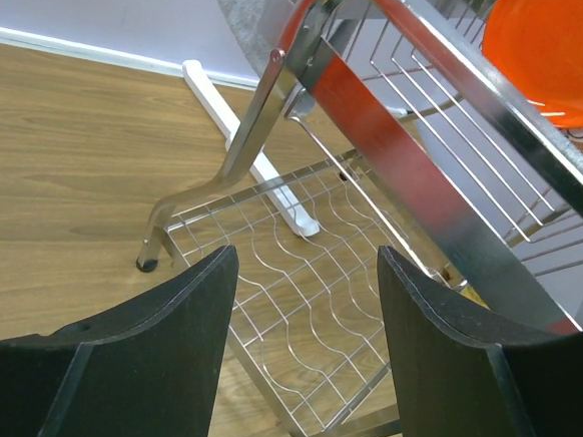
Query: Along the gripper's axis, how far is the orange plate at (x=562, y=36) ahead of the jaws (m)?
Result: Roughly 0.251 m.
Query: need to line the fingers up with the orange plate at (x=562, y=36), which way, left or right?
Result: Right.
